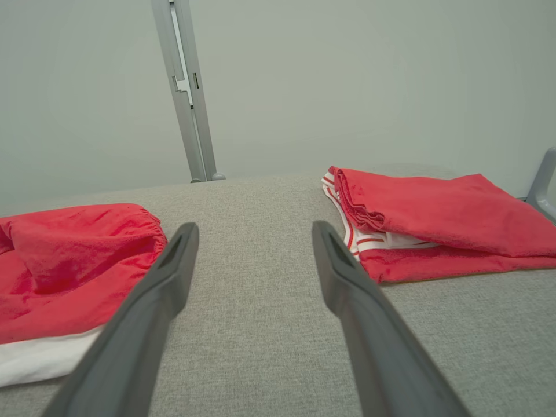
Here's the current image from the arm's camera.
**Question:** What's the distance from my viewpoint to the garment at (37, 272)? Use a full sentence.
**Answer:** The camera sees the garment at (37, 272) at a depth of 22.8 cm.

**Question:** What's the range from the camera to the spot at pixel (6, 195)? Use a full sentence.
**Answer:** Along the camera's viewing axis, the spot at pixel (6, 195) is 66.4 cm out.

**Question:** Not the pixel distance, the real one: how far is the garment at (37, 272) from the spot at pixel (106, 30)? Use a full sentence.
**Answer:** A string stretched from the garment at (37, 272) to the spot at pixel (106, 30) would measure 51.8 cm.

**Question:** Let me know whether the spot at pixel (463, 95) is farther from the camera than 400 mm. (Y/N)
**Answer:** Y

